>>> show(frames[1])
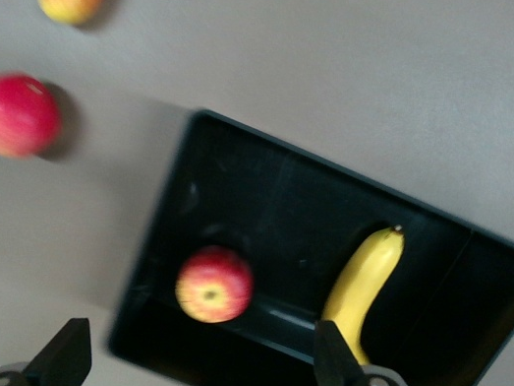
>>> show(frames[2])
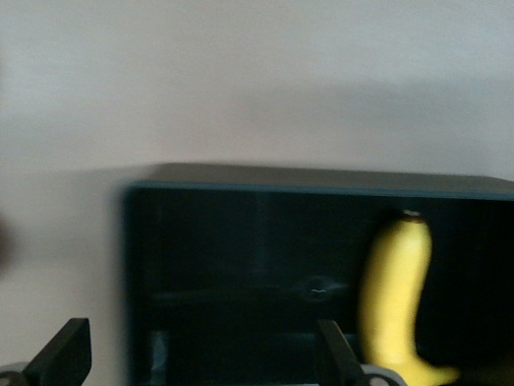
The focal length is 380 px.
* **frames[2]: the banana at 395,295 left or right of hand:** right
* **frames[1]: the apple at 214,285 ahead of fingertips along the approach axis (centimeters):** 19.2
